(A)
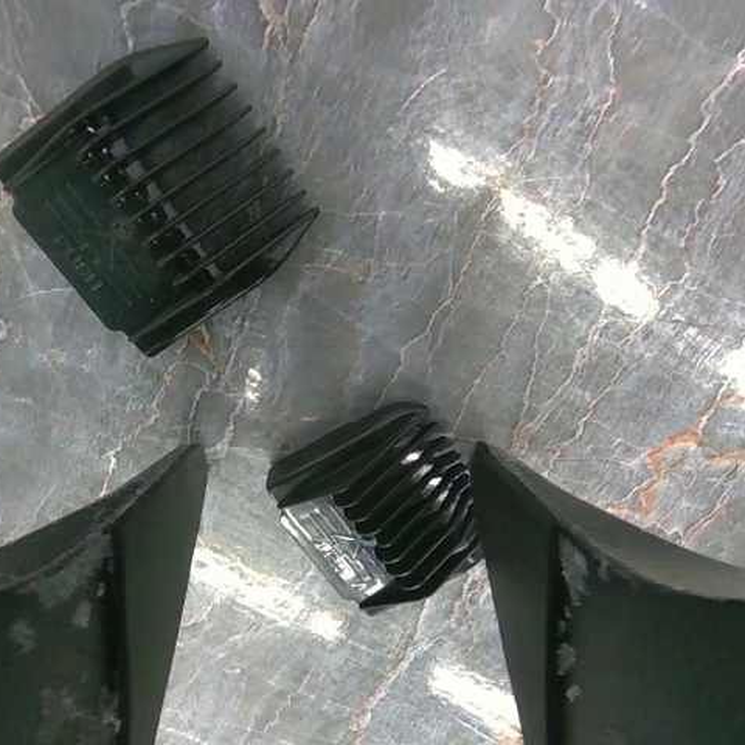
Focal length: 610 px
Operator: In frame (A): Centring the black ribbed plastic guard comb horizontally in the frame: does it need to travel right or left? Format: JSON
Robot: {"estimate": "right"}
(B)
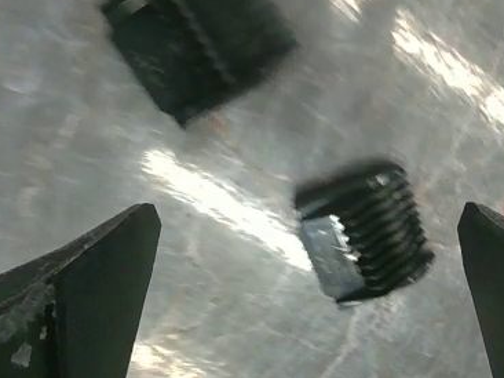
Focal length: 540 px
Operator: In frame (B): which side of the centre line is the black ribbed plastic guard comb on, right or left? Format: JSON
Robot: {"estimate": "right"}
